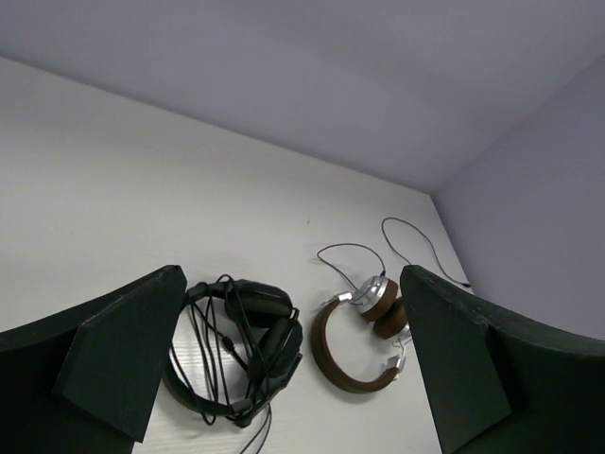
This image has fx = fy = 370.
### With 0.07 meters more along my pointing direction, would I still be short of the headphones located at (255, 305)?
yes

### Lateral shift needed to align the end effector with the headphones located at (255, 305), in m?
Roughly 0.057 meters left.

